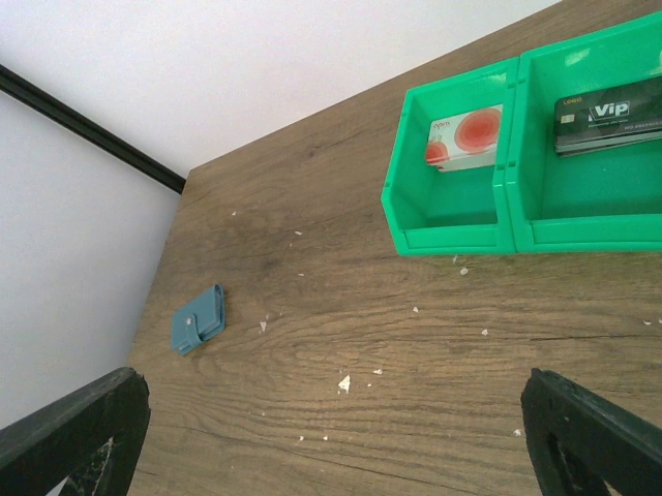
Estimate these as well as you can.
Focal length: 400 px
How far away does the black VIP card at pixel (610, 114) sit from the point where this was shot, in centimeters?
About 35.8 centimeters.
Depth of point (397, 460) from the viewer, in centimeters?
It's roughly 36.9 centimeters from the lens.
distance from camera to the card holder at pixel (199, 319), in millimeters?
It's 619 millimeters away.
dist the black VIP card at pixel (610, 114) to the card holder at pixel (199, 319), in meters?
My estimate is 0.571 meters.
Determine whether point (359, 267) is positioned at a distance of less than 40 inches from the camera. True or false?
true
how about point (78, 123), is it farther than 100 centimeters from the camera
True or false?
false
